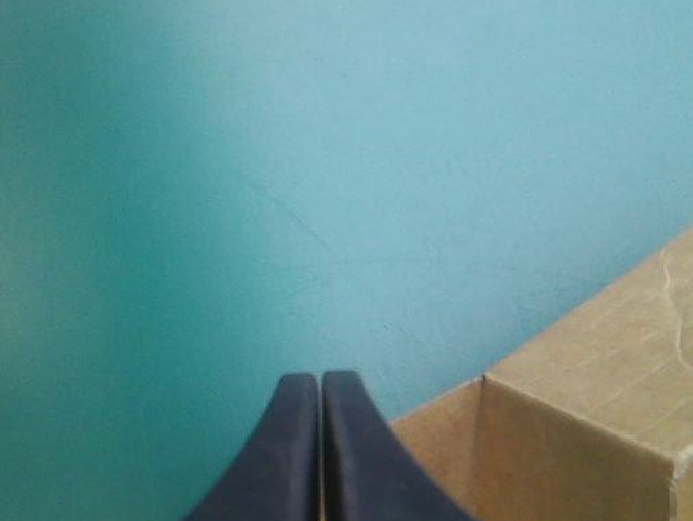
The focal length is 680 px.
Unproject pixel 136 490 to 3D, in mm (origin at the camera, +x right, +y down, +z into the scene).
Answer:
(-124, 135, 400)

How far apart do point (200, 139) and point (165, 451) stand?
213 mm

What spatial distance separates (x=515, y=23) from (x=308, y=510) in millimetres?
475

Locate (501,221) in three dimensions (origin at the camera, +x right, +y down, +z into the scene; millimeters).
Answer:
(101, -26, 449)

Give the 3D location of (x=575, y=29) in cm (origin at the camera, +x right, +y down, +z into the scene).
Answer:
(16.4, -16.6, 49.5)

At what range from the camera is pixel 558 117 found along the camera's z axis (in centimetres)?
47.3

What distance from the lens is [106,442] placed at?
0.409m

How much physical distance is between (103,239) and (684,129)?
396 millimetres

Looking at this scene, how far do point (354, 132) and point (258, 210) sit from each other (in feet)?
0.288

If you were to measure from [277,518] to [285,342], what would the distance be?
0.354 meters

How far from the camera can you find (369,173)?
1.520ft

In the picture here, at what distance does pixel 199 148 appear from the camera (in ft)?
1.553

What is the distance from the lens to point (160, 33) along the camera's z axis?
50.8 cm

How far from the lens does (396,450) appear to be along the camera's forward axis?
3.55 inches

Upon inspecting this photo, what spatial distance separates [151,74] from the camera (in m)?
0.495

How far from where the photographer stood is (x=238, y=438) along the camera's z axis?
1.339 ft

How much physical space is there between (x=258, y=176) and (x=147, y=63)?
5.11 inches

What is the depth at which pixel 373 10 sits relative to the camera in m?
0.507
